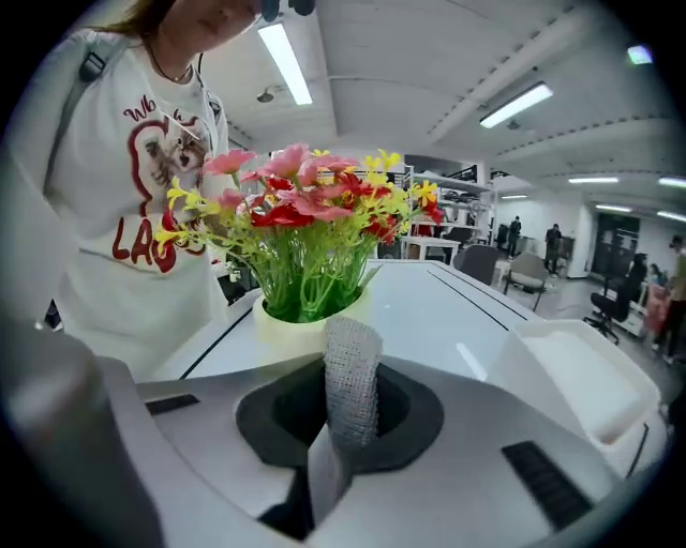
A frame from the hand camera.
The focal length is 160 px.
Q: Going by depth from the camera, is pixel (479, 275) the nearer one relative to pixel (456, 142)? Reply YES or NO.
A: YES
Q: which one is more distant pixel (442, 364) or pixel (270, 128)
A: Pixel (270, 128)
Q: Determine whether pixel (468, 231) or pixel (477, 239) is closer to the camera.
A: Pixel (468, 231)
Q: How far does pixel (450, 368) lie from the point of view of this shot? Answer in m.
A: Approx. 0.15 m
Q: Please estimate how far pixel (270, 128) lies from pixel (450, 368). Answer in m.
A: Approx. 4.14 m
